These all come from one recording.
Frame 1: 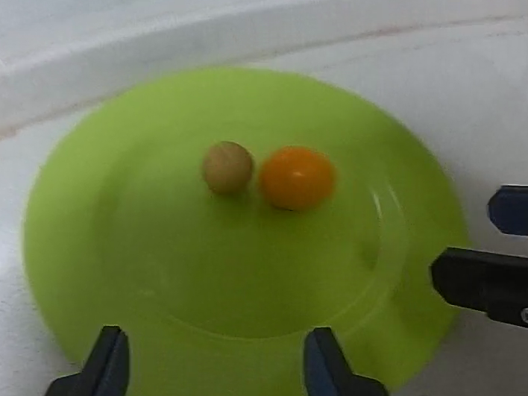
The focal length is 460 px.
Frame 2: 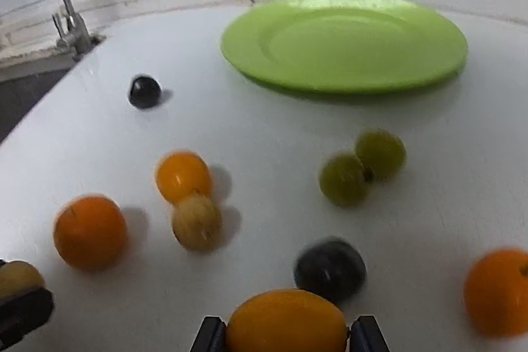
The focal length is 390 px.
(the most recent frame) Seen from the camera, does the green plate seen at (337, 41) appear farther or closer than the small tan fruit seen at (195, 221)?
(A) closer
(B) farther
B
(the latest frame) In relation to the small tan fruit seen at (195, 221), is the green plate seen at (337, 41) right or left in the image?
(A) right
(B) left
A
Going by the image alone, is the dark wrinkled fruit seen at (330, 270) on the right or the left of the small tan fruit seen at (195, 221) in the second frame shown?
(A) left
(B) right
B
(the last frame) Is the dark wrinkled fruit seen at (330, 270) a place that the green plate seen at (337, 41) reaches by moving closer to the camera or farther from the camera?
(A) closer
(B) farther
A
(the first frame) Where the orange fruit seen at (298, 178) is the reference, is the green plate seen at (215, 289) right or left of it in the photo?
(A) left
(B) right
A
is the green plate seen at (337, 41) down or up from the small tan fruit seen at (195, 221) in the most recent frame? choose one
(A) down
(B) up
B
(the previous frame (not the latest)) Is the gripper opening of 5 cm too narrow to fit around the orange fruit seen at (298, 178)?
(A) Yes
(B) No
B
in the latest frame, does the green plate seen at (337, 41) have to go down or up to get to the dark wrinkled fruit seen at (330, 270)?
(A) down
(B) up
A
